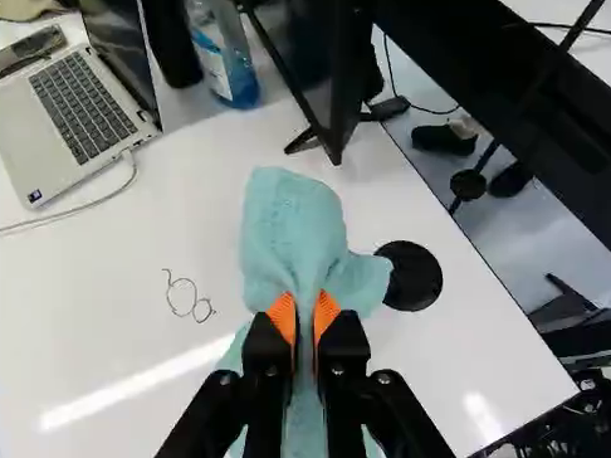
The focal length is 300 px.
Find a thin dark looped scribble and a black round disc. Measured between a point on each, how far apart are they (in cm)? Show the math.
Thin dark looped scribble: pixel (191, 300), depth: about 36.9 cm
Black round disc: pixel (409, 276), depth: about 36.5 cm
Offset in the image plane: about 26.7 cm
Depth offset = 36.9 - 36.5 = 0.4 cm
Straight-line distance = sqrt(offset in the image plane^2 + depth offset^2) = sqrt(26.7^2 + 0.4^2) = 26.7 cm
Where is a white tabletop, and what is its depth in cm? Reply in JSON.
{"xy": [77, 339], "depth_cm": 35.6}
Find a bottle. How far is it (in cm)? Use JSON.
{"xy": [221, 43], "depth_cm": 40.4}
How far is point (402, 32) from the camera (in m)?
0.509
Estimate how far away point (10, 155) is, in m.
0.469
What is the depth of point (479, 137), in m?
1.396
